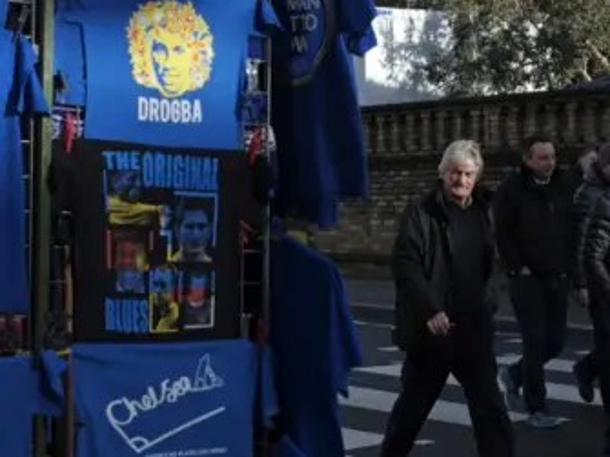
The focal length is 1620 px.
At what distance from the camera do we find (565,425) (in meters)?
10.8

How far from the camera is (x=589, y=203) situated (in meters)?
10.6

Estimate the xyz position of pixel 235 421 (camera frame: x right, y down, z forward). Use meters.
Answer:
(-0.25, 0.68, 5.77)

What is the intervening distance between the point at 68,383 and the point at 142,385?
0.29 m

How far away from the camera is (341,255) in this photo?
90.4ft

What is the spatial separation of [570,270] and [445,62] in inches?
887

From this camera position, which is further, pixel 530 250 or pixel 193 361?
pixel 530 250

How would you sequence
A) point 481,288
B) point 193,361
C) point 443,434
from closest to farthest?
point 193,361, point 481,288, point 443,434

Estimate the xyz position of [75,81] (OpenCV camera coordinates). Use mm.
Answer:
(-766, -492, 5385)

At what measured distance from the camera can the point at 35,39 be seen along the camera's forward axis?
17.5 feet

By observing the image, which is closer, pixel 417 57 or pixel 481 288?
pixel 481 288

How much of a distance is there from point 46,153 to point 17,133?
0.14 m

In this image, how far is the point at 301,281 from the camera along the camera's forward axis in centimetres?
588

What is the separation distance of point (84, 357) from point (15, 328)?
256 millimetres

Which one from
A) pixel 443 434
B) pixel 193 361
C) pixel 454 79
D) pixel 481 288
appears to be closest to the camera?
pixel 193 361

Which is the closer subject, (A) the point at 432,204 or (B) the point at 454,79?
(A) the point at 432,204

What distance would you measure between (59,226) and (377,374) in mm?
8583

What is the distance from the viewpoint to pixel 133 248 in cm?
547

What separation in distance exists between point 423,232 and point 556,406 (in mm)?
3756

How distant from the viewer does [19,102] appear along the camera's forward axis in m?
5.15

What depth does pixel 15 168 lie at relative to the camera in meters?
5.19

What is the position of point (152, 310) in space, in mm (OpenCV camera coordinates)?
(-523, 280, 5539)

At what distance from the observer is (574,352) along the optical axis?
1550cm
